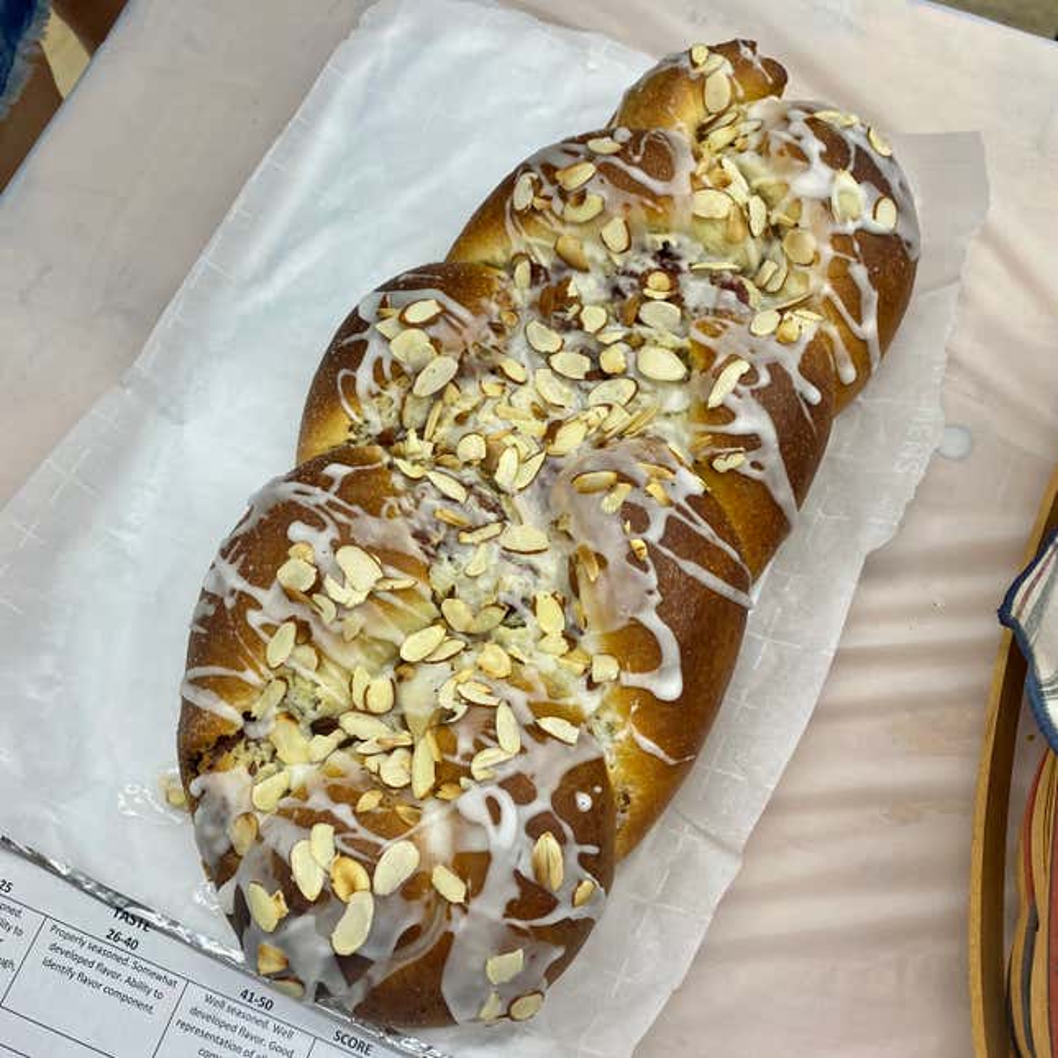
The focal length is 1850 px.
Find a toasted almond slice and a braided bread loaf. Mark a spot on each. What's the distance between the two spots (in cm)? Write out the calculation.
Toasted almond slice: at (353, 924), depth: about 57.2 cm
Braided bread loaf: at (532, 542), depth: about 61.5 cm
Difference across the image: about 13.0 cm
Depth difference = 61.5 - 57.2 = 4.3 cm
Distance = sqrt(difference across the image^2 + depth difference^2) = sqrt(13.0^2 + 4.3^2) = 13.7 cm
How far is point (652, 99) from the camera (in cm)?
70.4
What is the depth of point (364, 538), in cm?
60.8
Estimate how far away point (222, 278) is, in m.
0.752
